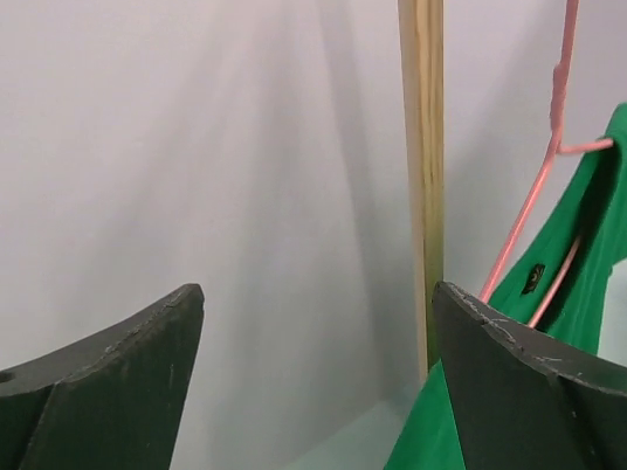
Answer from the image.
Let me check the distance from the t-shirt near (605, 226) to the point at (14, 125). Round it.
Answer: 38 cm
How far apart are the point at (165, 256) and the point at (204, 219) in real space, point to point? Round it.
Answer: 4 cm
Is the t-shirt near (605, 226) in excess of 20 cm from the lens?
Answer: yes
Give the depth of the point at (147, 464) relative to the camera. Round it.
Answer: 10 cm
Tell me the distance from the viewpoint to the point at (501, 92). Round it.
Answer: 47 cm
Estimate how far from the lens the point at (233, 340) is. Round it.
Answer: 43 cm
